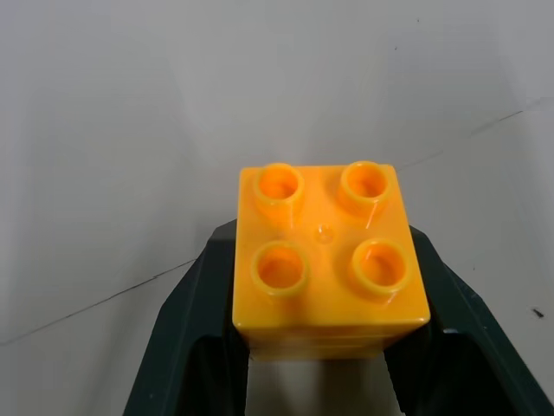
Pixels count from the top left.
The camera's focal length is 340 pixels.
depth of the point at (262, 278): 6.3 centimeters.
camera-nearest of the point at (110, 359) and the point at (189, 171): The point at (110, 359).
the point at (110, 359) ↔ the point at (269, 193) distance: 6.3 centimeters.
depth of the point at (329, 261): 6.4 centimeters.
